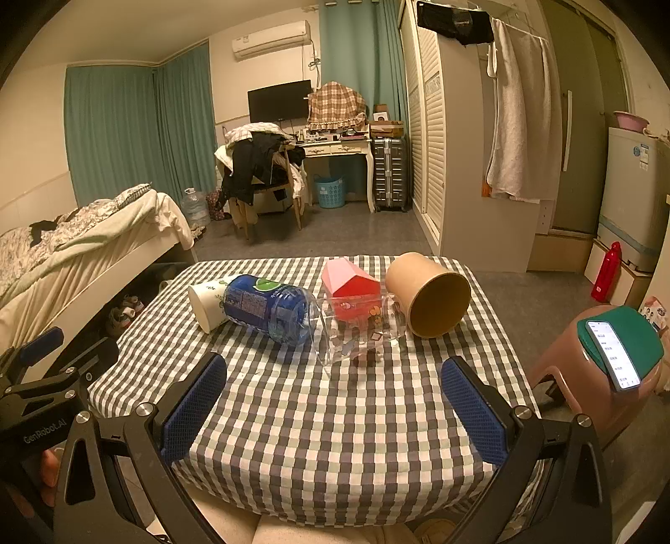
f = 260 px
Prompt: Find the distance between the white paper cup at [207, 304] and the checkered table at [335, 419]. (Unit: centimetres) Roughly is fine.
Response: About 21 centimetres

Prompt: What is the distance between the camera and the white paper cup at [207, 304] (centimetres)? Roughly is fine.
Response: About 30 centimetres

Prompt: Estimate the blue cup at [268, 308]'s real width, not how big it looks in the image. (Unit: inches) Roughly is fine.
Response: About 2 inches

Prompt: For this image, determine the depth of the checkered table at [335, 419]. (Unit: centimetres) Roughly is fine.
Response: About 21 centimetres

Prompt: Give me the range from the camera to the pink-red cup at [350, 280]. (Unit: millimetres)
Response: About 301 millimetres

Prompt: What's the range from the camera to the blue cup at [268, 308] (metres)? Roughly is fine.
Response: About 0.27 metres

